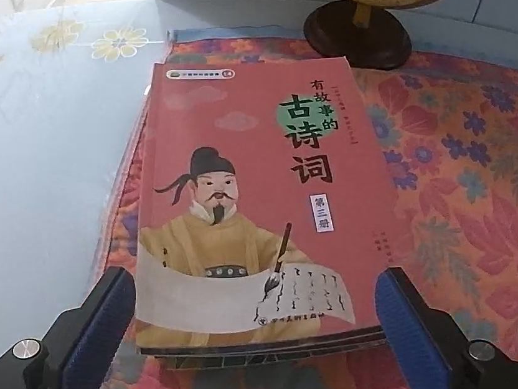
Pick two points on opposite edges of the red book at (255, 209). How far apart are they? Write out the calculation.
Real span ~ 16.0 cm
Opposite edges: (139, 211), (393, 207)
Span in pixels = sqrt((393 - 139)**2 + (211 - 207)**2) = 254 px
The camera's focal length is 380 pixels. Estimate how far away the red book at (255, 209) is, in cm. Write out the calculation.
Distance from the camera = focal length * real span / span in pixels = 380 * 16.0 / 254 = 23.9 cm
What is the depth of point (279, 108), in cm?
28.7
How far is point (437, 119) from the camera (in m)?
0.358
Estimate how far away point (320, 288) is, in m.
0.205
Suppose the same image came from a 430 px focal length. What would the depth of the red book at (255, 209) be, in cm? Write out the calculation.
Distance from the camera = focal length * real span / span in pixels = 430 * 16.0 / 254 = 27.1 cm
